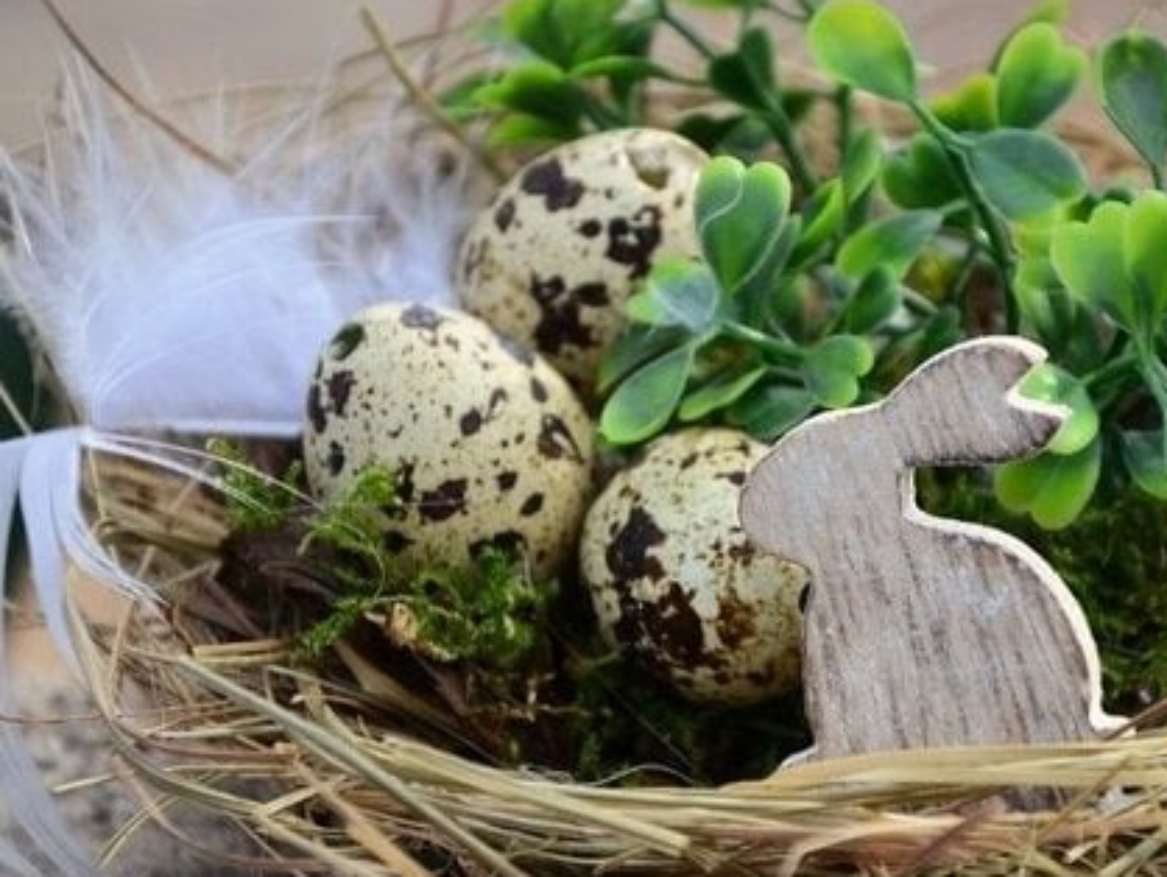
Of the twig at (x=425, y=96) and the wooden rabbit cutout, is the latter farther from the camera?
nope

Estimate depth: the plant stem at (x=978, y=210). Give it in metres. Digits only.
0.300

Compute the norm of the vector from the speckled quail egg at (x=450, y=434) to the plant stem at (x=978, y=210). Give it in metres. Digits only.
0.053

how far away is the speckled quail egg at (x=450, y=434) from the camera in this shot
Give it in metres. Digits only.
0.297

